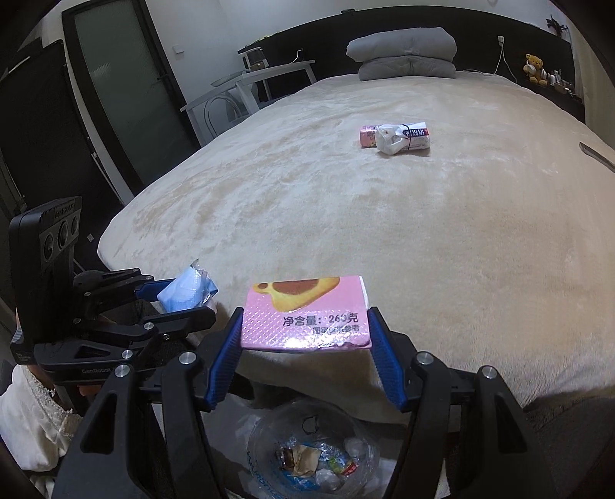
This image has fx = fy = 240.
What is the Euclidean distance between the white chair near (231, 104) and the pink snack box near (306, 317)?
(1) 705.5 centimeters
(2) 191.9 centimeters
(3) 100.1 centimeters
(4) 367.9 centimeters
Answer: 2
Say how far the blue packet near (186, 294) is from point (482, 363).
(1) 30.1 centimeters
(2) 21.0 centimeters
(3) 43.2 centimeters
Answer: 2
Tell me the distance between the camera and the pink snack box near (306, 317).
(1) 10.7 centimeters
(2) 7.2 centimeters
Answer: 1
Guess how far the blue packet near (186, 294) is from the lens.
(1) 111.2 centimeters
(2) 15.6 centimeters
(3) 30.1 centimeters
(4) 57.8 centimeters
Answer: 2
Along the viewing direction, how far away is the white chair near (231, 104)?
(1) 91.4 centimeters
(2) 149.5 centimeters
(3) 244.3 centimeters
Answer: 2
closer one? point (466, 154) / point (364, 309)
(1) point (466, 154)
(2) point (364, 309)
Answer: 2
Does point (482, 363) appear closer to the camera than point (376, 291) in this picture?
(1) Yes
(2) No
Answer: 1
